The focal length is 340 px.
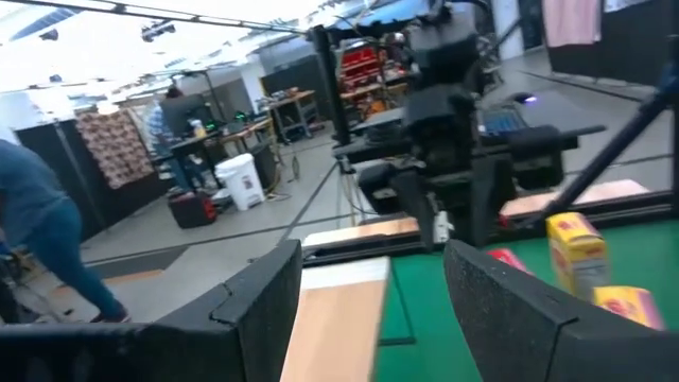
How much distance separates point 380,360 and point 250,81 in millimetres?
5283

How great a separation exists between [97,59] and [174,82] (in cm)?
100.8

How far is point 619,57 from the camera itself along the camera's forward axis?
160.40 inches

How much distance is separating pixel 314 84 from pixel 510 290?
5.437 meters

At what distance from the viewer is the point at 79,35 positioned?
14.962 feet

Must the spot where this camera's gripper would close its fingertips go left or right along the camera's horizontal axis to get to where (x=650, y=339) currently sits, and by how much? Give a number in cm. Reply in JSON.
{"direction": "right", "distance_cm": 2.9}

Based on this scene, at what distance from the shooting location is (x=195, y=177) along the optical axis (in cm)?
426.2

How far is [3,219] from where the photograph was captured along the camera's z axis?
6.934ft

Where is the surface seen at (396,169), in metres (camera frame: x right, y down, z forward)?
(0.053, -0.024, 0.337)

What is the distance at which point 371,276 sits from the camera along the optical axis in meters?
0.421

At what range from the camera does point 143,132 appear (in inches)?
201.54

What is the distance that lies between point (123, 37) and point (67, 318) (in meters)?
3.848

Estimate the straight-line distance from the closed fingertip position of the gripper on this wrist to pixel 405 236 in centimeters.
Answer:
66.3

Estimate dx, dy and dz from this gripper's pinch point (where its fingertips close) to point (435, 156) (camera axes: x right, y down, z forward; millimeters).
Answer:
(76, -54, 208)

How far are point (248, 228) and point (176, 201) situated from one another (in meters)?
1.058

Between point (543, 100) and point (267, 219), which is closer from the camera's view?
point (543, 100)

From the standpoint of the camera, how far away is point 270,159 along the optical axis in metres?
4.505

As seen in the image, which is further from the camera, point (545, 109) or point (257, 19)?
point (257, 19)

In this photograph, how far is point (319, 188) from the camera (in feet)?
13.189

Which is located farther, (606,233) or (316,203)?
(316,203)

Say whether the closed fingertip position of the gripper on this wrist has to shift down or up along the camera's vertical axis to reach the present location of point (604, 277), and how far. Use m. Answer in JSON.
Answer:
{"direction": "down", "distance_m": 0.080}

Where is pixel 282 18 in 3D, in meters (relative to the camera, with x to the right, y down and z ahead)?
(-0.879, -2.586, 5.032)

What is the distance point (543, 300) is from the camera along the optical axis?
2.60 inches

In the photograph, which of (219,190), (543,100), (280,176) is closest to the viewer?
(543,100)

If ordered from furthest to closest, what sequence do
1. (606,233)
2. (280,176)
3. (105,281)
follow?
(280,176)
(105,281)
(606,233)

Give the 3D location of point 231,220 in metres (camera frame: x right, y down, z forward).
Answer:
(-1.249, 0.293, 3.877)

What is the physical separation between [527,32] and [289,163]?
13.367ft
